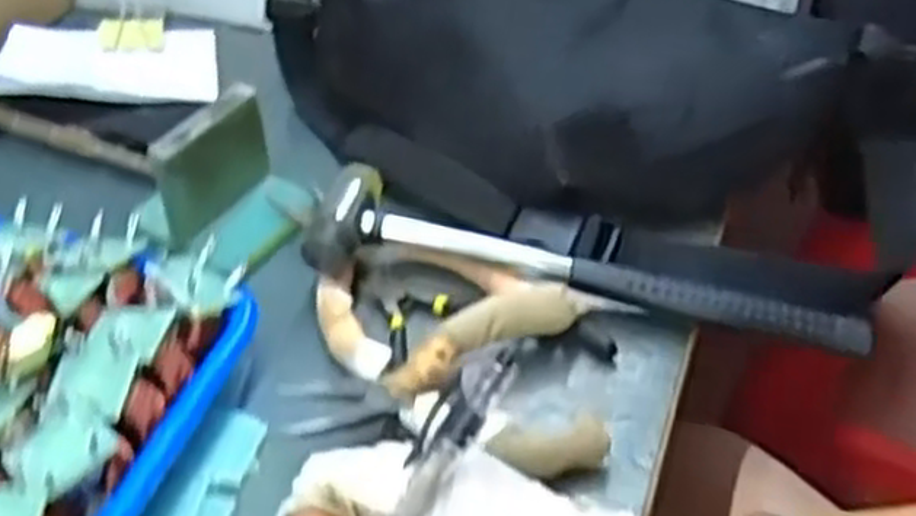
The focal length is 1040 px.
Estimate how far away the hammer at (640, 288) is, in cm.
46.2
